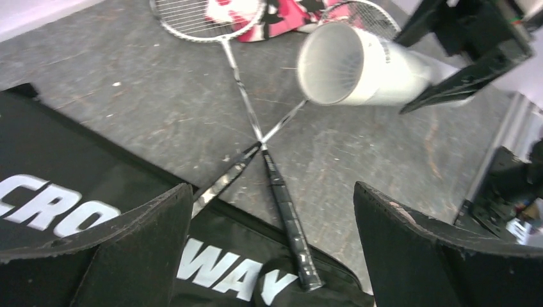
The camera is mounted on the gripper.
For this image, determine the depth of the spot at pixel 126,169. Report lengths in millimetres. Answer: Roughly 365 mm.
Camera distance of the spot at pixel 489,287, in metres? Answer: I'd say 0.055 m.
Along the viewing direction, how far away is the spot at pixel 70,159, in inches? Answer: About 13.6 in.
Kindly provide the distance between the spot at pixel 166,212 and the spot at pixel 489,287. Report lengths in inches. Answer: They're about 4.1 in apart.
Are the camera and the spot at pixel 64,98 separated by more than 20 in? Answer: no
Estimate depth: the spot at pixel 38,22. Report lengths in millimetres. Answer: 426 mm.
